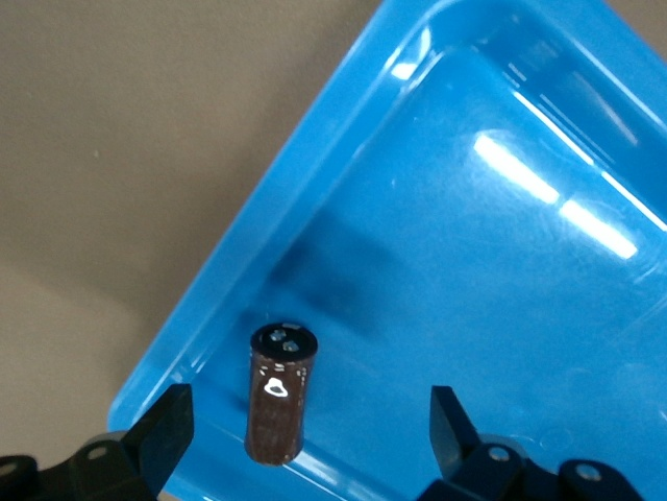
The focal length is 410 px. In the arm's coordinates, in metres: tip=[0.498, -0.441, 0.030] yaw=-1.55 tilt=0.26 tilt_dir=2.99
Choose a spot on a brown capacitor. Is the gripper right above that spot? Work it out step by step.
Brown capacitor: at (278, 401)
Going straight down, the gripper lands at: (318, 360)
Offset right in the picture ≈ -0.015 m
Offset up in the picture ≈ -0.002 m
Picture right, in the arm's axes = (cos(yaw), sin(yaw)) = (cos(-1.55), sin(-1.55)) = (0.021, -1.000)
Picture up, in the arm's axes = (-sin(yaw), cos(yaw)) = (1.000, 0.021)
Move = offset right · picture right + offset up · picture up = -0.015 · (0.021, -1.000) + (-0.002) · (1.000, 0.021) = (-0.002, 0.015) m
Goal = tip + move = (0.498, -0.441) + (-0.002, 0.015) = (0.496, -0.426) m
Length of the move = √((-0.002)² + 0.015²) = 0.015 m
Lined up (within 0.02 m)? 0.015 < 0.02, so yes
